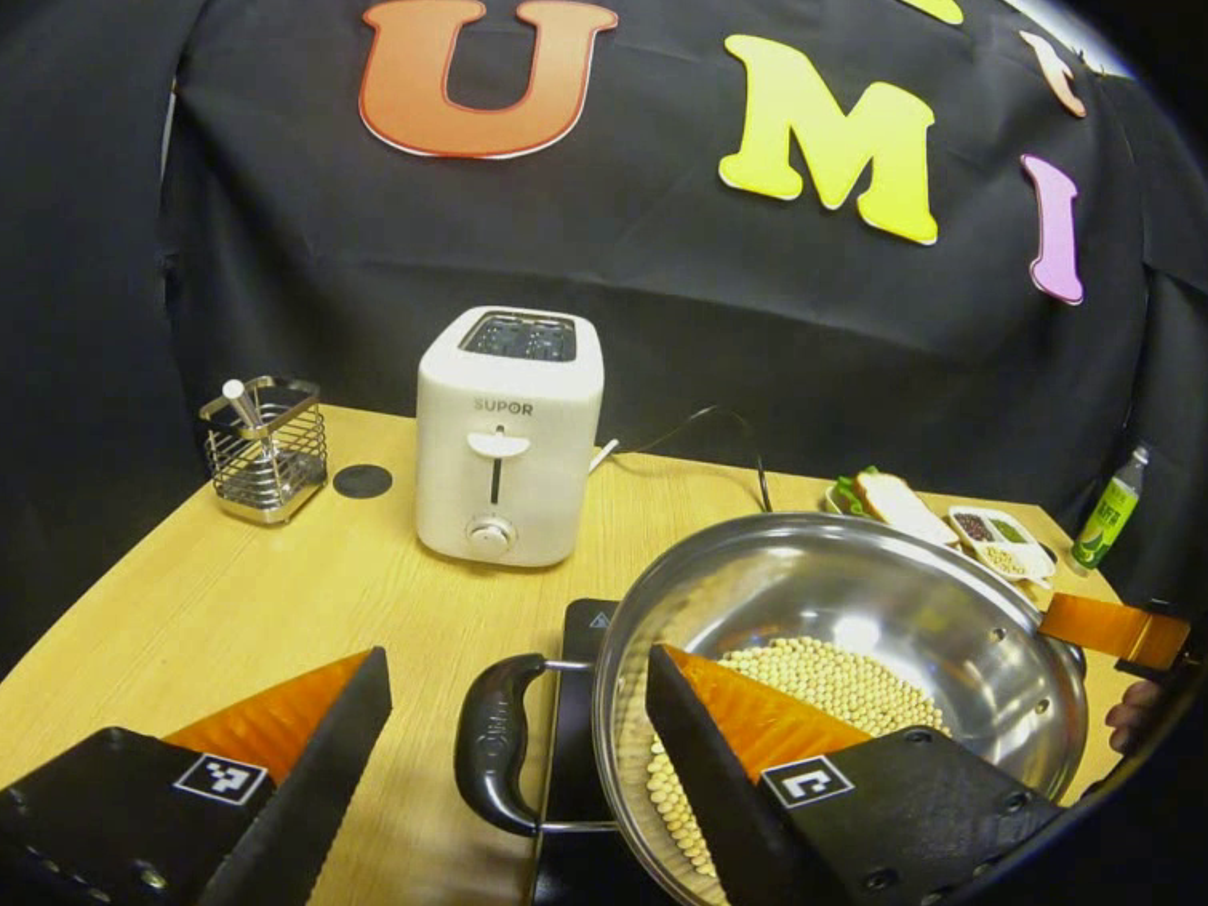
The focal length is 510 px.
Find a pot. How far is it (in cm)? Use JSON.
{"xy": [789, 573], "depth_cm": 24.9}
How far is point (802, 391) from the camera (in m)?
0.594
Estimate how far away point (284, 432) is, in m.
0.359
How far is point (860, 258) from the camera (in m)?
0.522
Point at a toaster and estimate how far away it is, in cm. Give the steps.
Location: (512, 365)
Edges: (418, 426), (592, 445)
Size in pixels = √((592 − 418)² + (445 − 426)²) = 175 px
Actual size ≈ 10.4 cm
Distance = focal length × actual size / size in pixels = 510 × 10.4 / 175 = 30.3 cm
